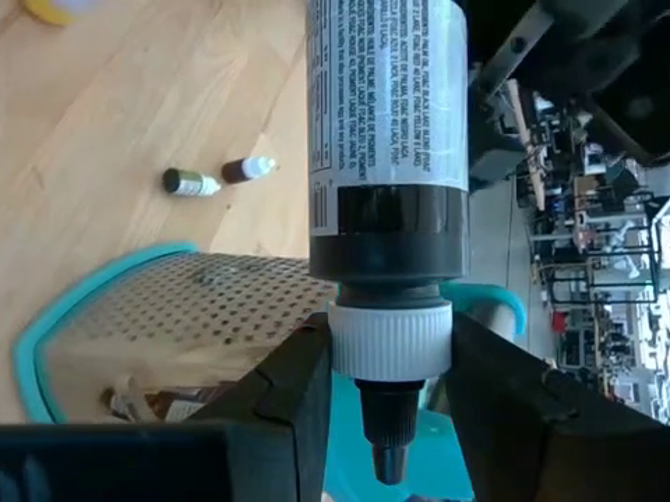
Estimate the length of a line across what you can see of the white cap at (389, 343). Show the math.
True span ≈ 1.4 cm
Edge pixels: (389, 381), (390, 310)
Span in the image = √((390 − 389)² + (381 − 310)²) = 71 px
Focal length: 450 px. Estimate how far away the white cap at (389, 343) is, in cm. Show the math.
Depth = focal length × true span / span in the image = 450 × 1.4 / 71 = 8.9 cm
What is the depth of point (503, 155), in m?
0.188
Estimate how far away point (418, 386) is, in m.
0.094
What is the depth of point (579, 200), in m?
4.451
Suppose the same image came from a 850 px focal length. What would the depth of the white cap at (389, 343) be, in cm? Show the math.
Depth = focal length × true span / span in the image = 850 × 1.4 / 71 = 16.8 cm
